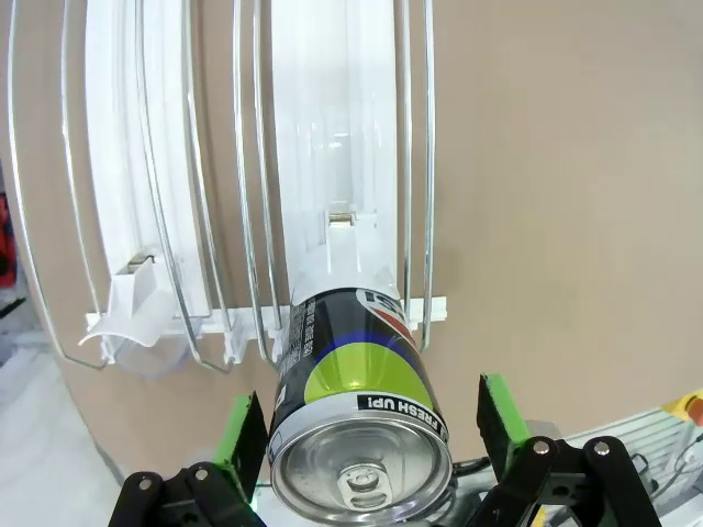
Between pixel (122, 321) and the black can at (357, 401), the nearer to the camera turns out to be the black can at (357, 401).
The photo places pixel (570, 317) at a depth of 26.6cm.
The distance from pixel (122, 321) to the black can at (357, 401) is 14.0cm.
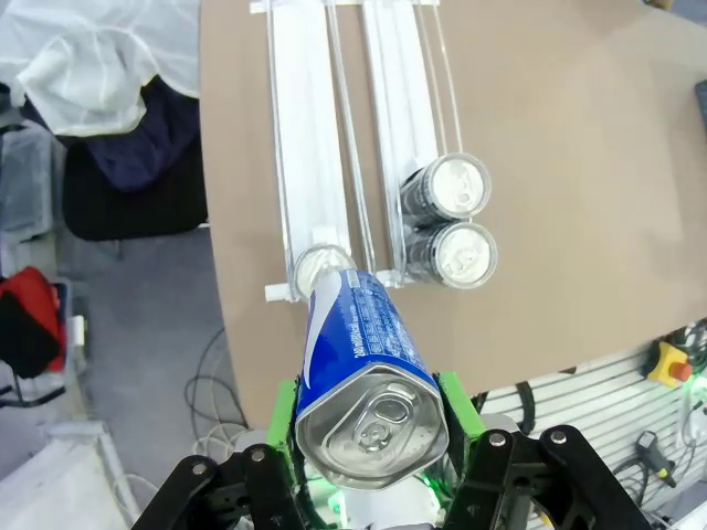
Between the blue can at (356, 332) and the dispenser at (304, 142), the nearer to the camera turns out to be the blue can.
The photo places pixel (9, 219) at a depth of 109.3cm.
The distance from the dispenser at (304, 142) to the blue can at (356, 332) is 34.7cm.
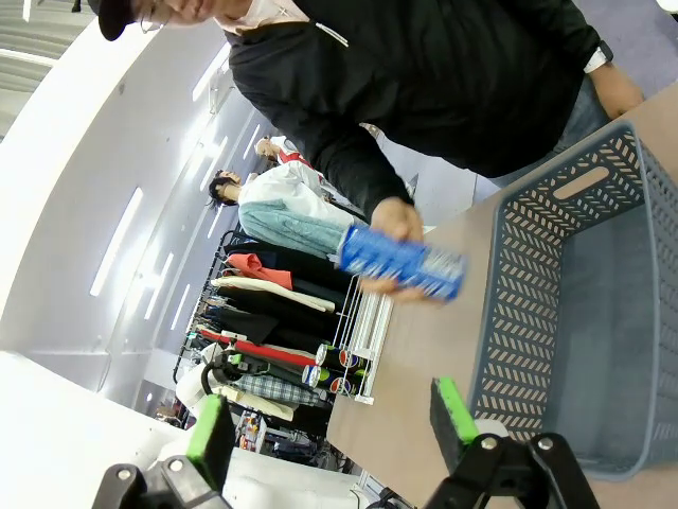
Between the basket at (509, 287) and pixel (265, 288), the nearer to the camera turns out to be the basket at (509, 287).
The photo places pixel (395, 79) at a depth of 54.7cm.
The distance from the basket at (509, 287) to pixel (10, 197) is 259.7cm.
